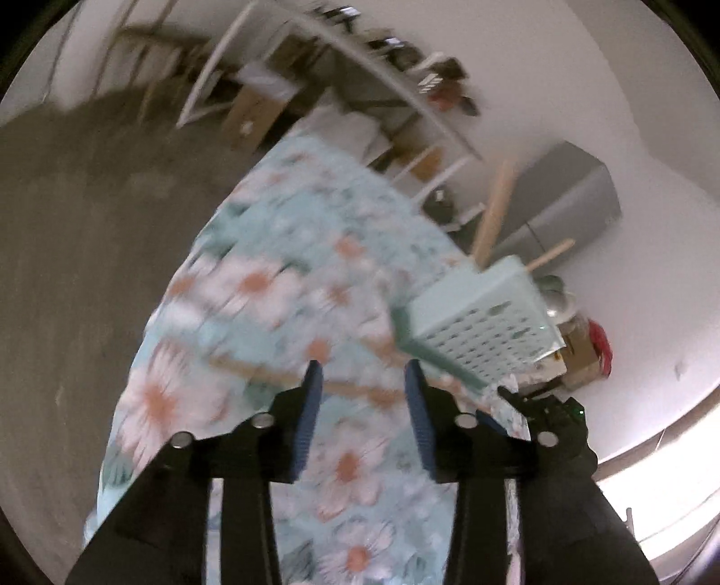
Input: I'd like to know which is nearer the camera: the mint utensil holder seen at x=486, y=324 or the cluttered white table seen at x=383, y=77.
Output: The mint utensil holder.
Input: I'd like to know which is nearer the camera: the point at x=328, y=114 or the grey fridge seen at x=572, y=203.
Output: The point at x=328, y=114.
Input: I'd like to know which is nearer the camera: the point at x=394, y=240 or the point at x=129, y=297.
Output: The point at x=394, y=240.
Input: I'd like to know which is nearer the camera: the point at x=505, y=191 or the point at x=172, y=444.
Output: The point at x=172, y=444.
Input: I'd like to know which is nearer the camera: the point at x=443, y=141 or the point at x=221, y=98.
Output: The point at x=221, y=98.
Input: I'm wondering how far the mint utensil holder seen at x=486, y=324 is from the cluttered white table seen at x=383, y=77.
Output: Around 101 cm.
